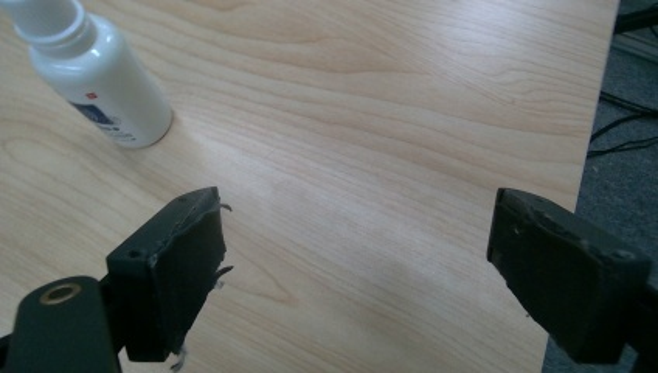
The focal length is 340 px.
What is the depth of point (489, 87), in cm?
17.8
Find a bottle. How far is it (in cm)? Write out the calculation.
Pixel: (109, 86)
Endpoints: (57, 93), (118, 31)
Apparent size = √((118 - 57)² + (93 - 31)²) = 87 px
Physical size ≈ 3.0 cm
Distance from the camera = focal length × physical size / apparent size = 340 × 3.0 / 87 = 11.7 cm
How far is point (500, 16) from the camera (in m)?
0.197
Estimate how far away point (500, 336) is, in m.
0.133
